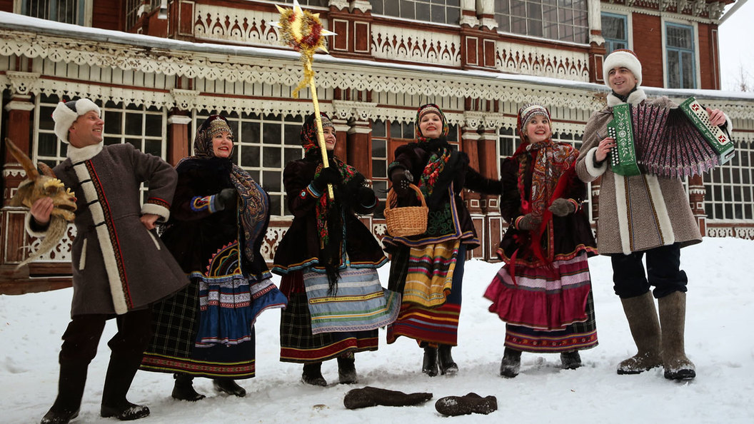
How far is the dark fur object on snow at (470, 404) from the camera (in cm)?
327.9
